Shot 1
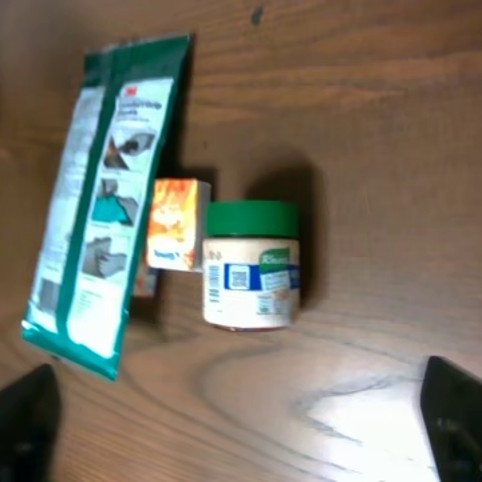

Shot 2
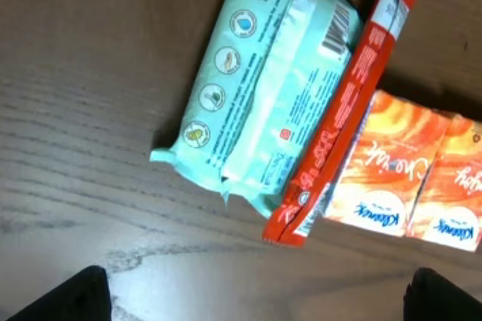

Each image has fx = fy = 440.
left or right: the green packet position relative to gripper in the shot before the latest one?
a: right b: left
b

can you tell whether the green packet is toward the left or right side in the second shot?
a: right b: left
a

